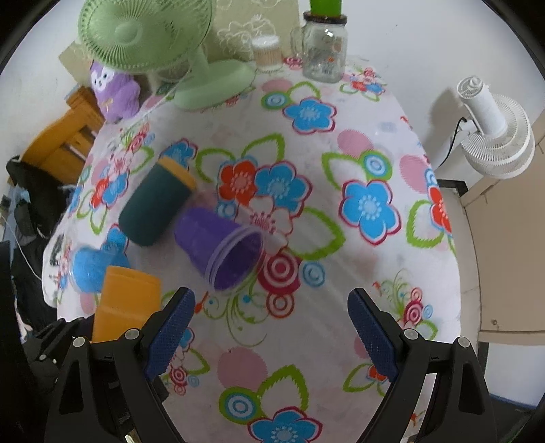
The purple cup at x=224, y=249 and the small container at x=267, y=52 are 393 millimeters apart.
Judging from the image, the purple cup at x=224, y=249 is about 90 millimeters long.
Given the small container at x=267, y=52 and the purple cup at x=224, y=249, the farther one from the lens is the small container.
